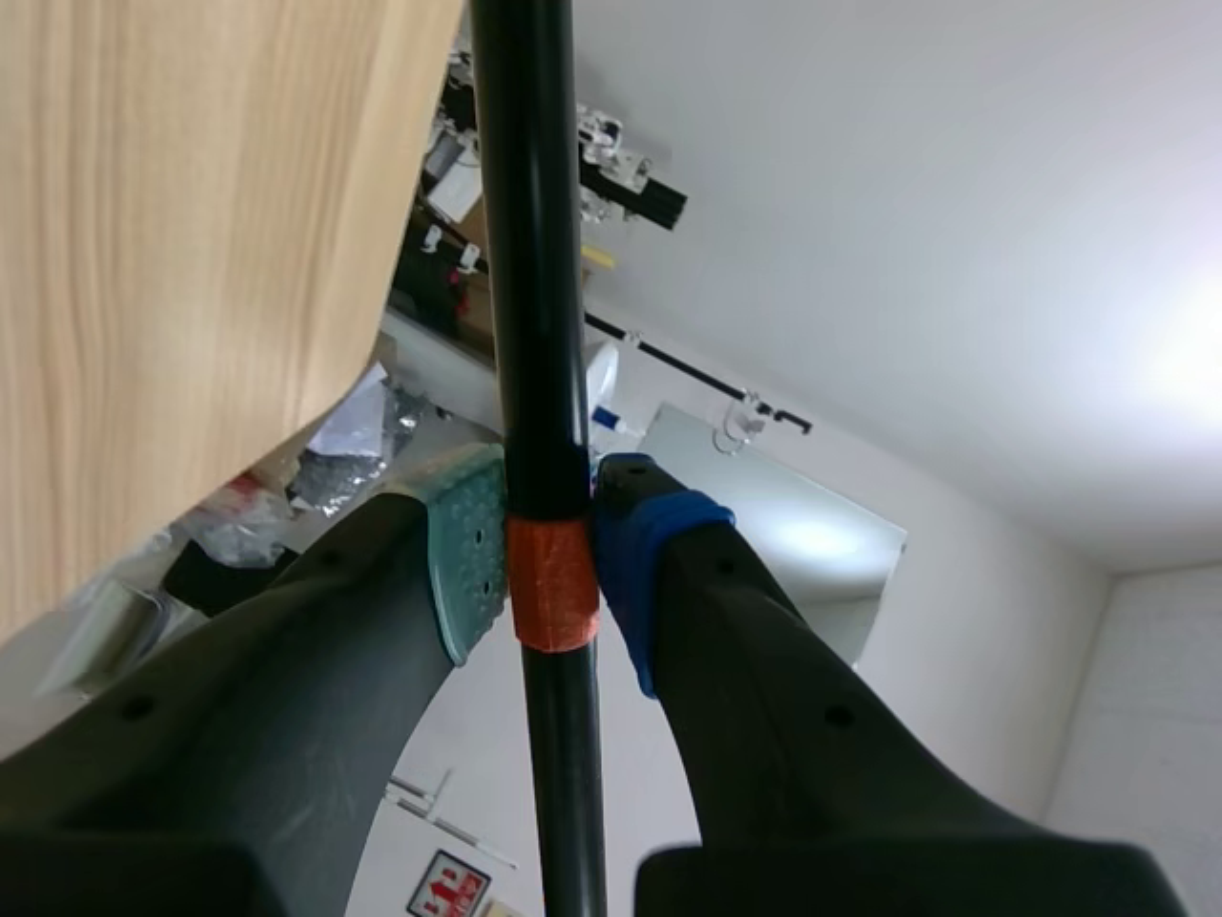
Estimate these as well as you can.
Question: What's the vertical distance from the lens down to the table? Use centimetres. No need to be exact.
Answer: about 19 centimetres

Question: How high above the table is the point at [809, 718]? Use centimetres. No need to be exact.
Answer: about 21 centimetres

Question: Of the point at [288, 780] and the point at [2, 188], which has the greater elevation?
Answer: the point at [288, 780]

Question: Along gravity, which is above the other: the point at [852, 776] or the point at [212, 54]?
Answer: the point at [852, 776]

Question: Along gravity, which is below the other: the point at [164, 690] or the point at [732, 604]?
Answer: the point at [164, 690]

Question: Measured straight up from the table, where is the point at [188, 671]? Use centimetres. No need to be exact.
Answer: about 16 centimetres

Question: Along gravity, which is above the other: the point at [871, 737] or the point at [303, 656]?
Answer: the point at [871, 737]

